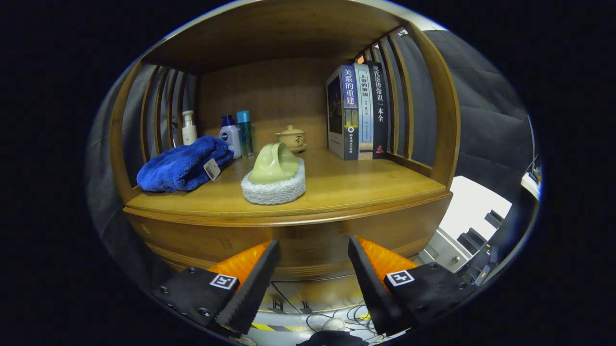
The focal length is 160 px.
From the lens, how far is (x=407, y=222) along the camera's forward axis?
0.535 ft

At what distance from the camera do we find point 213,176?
250 mm

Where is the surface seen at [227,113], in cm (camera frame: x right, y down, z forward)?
(-28.1, -25.0, 42.4)

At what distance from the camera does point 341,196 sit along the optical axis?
0.572 feet

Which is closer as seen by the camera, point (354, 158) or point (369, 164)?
point (369, 164)

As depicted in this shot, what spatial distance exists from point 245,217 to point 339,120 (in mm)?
300

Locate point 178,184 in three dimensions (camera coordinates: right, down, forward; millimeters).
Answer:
(-198, 9, 170)

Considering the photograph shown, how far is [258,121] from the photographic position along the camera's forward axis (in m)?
0.45

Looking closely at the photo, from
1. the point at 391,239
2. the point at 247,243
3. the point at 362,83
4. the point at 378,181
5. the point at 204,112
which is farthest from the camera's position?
the point at 204,112

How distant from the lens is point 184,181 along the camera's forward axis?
0.18 m

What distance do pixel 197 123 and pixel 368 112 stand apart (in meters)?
0.55

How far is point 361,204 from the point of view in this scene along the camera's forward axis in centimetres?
15.7

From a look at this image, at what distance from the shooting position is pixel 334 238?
152mm

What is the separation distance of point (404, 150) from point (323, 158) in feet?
0.58

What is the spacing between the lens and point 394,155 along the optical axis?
298 mm

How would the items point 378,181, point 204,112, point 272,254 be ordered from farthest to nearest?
point 204,112, point 378,181, point 272,254

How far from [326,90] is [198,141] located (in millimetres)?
403

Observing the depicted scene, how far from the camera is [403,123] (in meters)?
0.26

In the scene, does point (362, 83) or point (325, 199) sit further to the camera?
point (362, 83)

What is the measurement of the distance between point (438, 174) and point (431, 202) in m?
0.06

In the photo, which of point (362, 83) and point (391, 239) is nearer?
point (391, 239)

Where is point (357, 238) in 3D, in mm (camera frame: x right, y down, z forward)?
(44, 66, 139)

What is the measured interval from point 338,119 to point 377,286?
1.169ft
